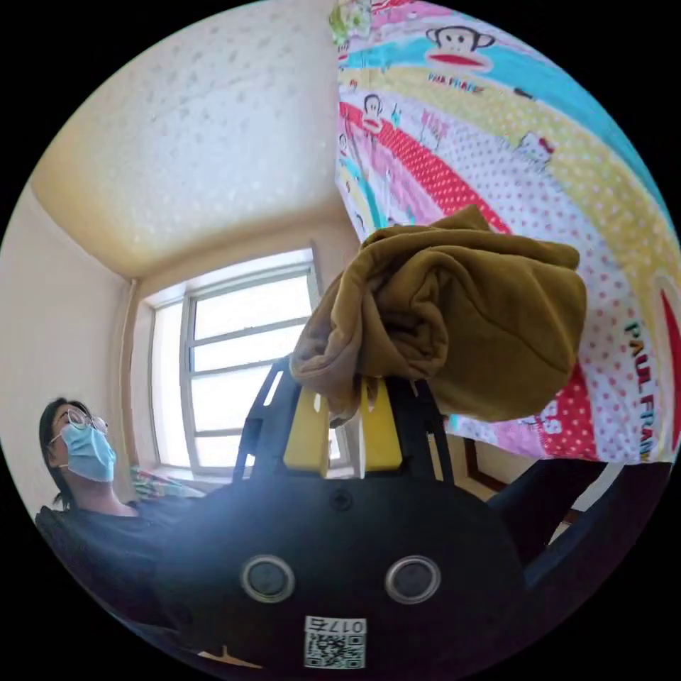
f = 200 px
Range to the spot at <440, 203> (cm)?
The spot at <440, 203> sits about 27.9 cm away.
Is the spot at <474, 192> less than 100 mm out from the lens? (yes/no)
No.
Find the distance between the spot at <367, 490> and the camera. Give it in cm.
Its depth is about 4.6 cm.
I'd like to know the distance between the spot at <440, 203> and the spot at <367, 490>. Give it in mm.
Roughly 421 mm.
